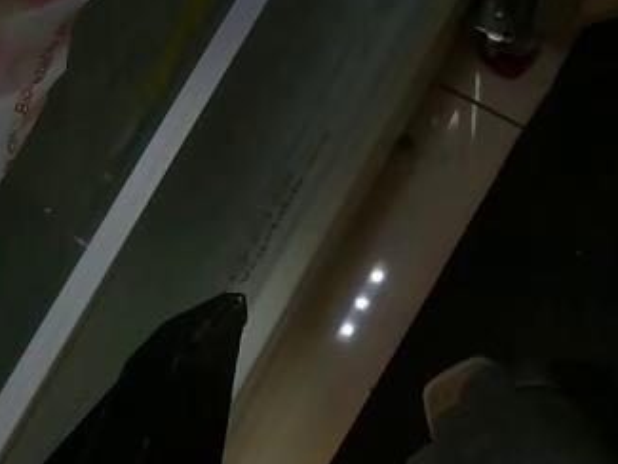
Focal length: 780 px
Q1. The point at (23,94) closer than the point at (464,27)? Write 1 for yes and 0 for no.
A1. 1

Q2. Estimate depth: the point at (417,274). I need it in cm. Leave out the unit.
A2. 61.0

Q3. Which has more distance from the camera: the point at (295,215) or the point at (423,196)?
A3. point at (423,196)

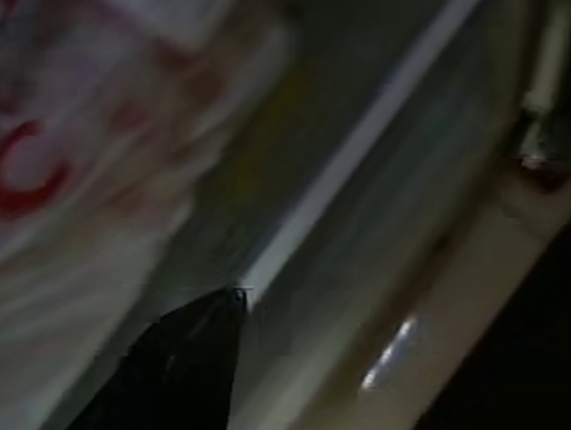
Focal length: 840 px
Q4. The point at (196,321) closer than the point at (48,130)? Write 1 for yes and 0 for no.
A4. 1

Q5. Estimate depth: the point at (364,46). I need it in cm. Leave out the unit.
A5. 43.9

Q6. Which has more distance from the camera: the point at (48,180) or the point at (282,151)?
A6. point at (282,151)

